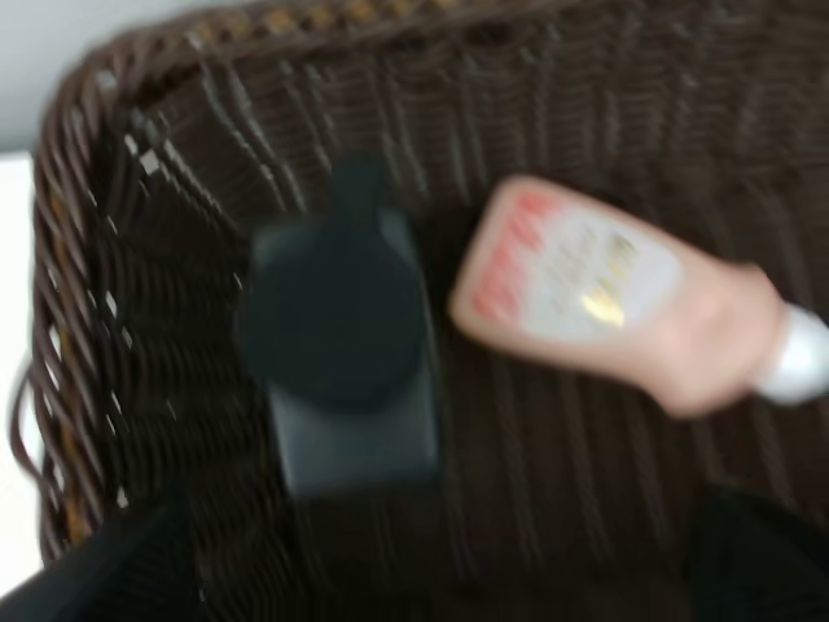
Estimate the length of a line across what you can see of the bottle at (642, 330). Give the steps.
Actual size ~ 4.1 cm
Endpoints: (623, 381), (678, 240)
Size in the image = sqrt((678 - 623)**2 + (381 - 240)**2) = 151 px
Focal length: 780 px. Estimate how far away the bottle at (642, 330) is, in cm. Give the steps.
Depth = focal length * actual size / size in the image = 780 * 4.1 / 151 = 21.2 cm
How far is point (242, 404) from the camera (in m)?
0.236
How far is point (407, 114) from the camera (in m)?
0.213
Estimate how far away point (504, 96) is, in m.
0.211
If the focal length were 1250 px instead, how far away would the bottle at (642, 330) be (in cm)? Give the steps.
Depth = focal length * actual size / size in the image = 1250 * 4.1 / 151 = 33.9 cm
